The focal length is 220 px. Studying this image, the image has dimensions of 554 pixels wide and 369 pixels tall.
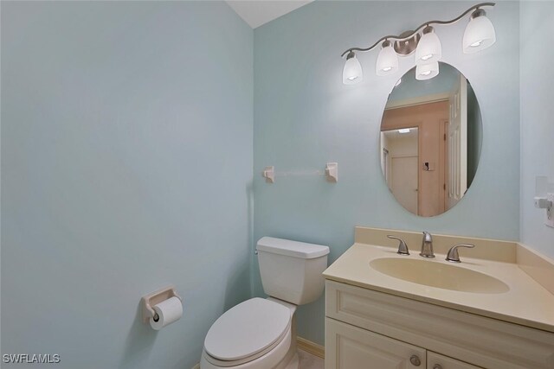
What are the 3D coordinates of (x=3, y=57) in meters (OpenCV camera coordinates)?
(-0.89, -0.42, 0.72)

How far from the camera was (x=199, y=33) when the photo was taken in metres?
1.38

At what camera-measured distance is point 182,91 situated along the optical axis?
128cm

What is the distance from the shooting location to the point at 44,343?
798mm

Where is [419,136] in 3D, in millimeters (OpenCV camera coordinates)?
(810, -271, 1246)

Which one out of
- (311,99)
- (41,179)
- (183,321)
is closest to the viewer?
(41,179)

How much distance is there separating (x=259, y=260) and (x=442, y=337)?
1026 millimetres

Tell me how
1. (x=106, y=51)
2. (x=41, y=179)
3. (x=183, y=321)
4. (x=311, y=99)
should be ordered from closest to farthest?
1. (x=41, y=179)
2. (x=106, y=51)
3. (x=183, y=321)
4. (x=311, y=99)

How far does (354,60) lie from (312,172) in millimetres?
736

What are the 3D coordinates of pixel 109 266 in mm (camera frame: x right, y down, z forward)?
(-744, 365, 974)

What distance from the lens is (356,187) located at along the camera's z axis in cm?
138

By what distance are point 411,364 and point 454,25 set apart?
154 cm

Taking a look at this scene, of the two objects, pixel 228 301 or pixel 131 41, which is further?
pixel 228 301

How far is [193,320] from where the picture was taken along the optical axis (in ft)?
4.36

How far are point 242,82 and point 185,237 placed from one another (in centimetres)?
123

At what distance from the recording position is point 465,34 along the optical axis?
103cm

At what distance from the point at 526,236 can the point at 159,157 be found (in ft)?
5.77

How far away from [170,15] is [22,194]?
1108mm

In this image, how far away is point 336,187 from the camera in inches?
57.0

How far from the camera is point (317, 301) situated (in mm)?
1525

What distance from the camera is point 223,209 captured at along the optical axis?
1.55m

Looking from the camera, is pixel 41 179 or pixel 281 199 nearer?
pixel 41 179

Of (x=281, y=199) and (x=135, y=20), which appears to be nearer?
(x=135, y=20)
